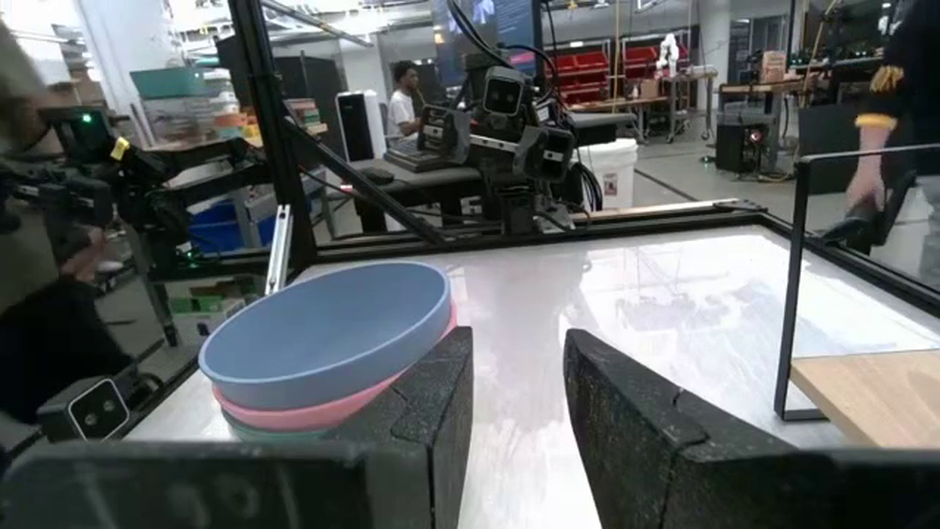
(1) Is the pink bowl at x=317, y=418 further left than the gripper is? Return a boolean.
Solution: true
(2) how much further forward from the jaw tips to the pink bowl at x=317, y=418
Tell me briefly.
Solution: Looks like 10.6cm.
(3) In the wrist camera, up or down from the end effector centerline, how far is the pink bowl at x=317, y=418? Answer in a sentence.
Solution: You need 10.4cm down.
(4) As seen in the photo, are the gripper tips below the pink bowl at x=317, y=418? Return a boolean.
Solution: False.
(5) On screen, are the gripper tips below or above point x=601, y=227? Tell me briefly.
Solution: In the photo, the gripper tips are below point x=601, y=227.
